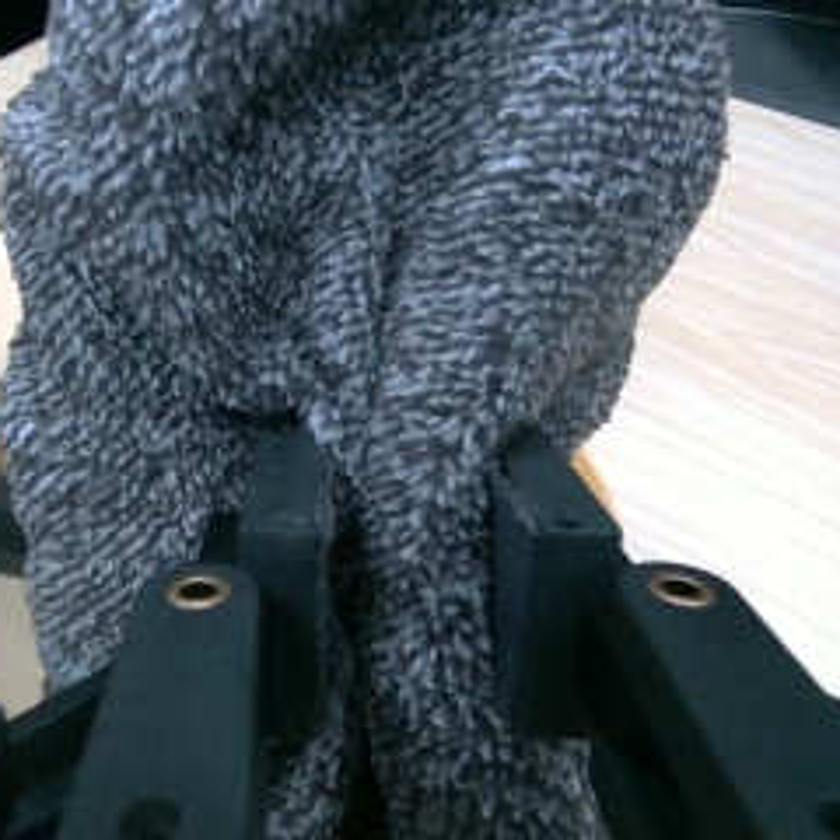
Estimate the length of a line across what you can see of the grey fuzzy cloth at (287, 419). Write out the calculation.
True size ~ 8.5 cm
Endpoints: (1, 419), (607, 419)
Size in the image = 607 - 1 = 606 px
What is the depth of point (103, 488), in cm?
8.9
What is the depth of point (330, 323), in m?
0.087
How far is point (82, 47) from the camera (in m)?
0.078
